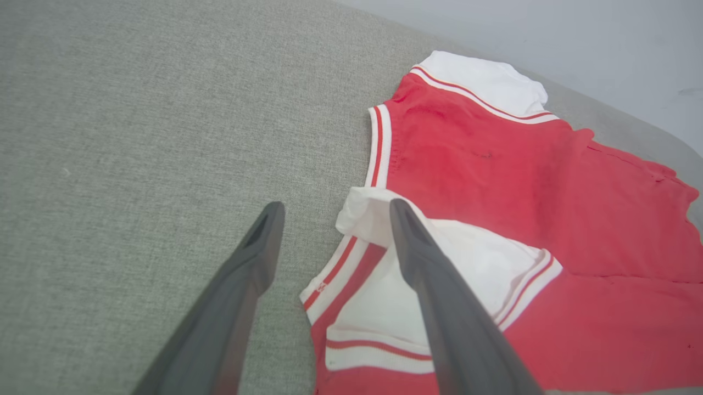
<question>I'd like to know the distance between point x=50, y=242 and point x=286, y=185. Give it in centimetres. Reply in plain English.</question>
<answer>The Euclidean distance from point x=50, y=242 to point x=286, y=185 measures 12 cm.</answer>
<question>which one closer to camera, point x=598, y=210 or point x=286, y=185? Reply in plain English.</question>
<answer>Of point x=598, y=210 and point x=286, y=185, the lower depth value goes to point x=286, y=185.</answer>
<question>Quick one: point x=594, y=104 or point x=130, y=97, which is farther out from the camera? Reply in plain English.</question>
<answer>Seen from the camera, of point x=130, y=97 and point x=594, y=104 the further one is point x=594, y=104.</answer>
